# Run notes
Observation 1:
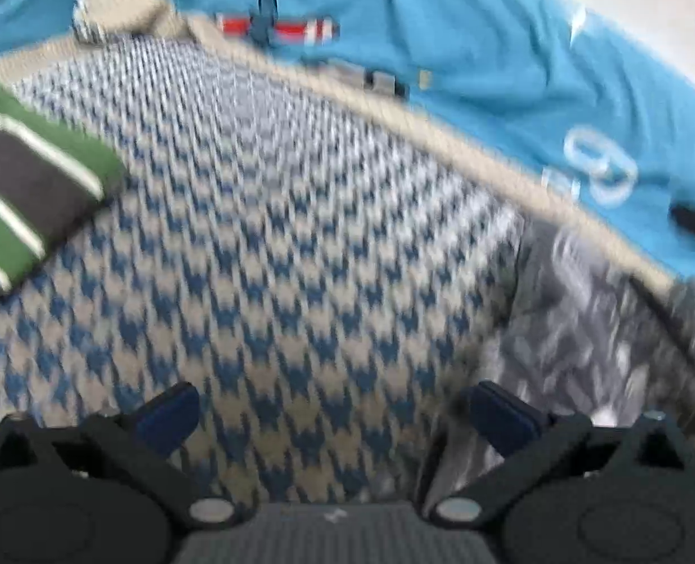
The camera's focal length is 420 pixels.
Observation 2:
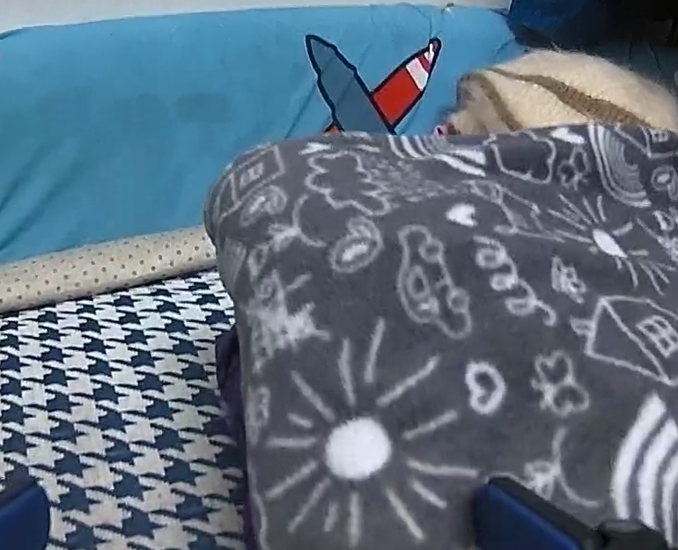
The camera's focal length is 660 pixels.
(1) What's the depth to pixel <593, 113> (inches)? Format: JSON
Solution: {"result_in": 17.1}
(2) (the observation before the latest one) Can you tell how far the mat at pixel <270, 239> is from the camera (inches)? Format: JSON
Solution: {"result_in": 9.6}
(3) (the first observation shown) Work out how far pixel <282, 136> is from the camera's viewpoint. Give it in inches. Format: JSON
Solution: {"result_in": 12.4}
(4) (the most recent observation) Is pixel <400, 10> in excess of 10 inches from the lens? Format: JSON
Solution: {"result": true}
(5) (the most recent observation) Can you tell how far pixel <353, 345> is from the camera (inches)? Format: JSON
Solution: {"result_in": 7.0}
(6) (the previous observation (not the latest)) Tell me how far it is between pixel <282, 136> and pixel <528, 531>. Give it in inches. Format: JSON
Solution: {"result_in": 12.4}
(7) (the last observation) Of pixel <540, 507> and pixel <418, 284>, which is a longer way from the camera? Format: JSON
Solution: {"result": "pixel <418, 284>"}
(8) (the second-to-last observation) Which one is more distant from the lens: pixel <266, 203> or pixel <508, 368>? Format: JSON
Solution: {"result": "pixel <266, 203>"}
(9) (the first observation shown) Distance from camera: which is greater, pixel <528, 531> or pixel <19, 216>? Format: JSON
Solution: {"result": "pixel <19, 216>"}
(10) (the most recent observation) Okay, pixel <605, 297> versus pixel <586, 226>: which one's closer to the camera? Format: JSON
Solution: {"result": "pixel <605, 297>"}
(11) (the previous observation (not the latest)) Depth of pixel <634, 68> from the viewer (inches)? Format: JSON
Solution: {"result_in": 10.3}
